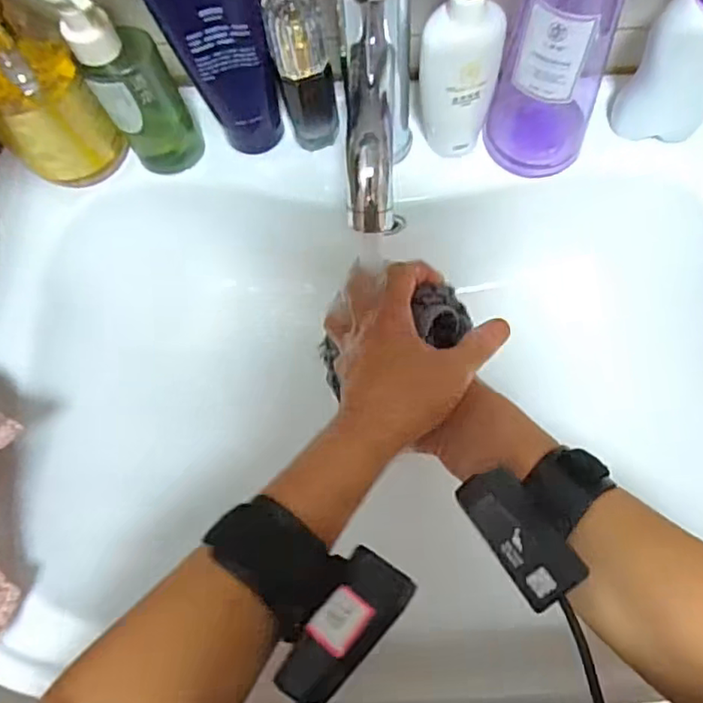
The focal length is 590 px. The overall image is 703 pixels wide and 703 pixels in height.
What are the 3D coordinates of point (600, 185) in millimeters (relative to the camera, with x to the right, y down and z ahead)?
(217, -144, 500)

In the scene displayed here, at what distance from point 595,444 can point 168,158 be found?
0.427m

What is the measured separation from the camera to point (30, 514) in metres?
0.417

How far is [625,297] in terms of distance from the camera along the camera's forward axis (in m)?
0.506

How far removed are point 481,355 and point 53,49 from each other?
32.1 cm

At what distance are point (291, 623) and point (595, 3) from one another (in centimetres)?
36.0

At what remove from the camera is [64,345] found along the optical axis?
46.0cm

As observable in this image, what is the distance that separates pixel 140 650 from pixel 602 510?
227mm

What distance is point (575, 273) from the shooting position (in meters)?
0.532

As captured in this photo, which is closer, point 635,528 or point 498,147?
point 635,528

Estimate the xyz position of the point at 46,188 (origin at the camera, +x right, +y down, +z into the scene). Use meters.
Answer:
(-0.223, -0.120, 0.459)

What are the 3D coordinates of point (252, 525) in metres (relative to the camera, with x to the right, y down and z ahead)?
(-0.044, 0.080, 0.276)

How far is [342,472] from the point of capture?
29.2cm

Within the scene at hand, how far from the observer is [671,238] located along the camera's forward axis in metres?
0.466

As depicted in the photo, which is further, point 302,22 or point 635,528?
point 302,22

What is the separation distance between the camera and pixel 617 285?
510 millimetres

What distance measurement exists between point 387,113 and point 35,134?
22.8cm

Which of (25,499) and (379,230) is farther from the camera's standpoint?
(25,499)

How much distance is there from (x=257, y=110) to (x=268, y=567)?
31.1 centimetres

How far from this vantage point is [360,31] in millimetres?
347

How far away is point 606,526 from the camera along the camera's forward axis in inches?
11.57

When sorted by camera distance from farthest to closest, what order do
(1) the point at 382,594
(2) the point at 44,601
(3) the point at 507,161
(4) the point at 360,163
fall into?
(3) the point at 507,161, (2) the point at 44,601, (4) the point at 360,163, (1) the point at 382,594

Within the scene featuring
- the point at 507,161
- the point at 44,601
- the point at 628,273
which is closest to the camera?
the point at 44,601
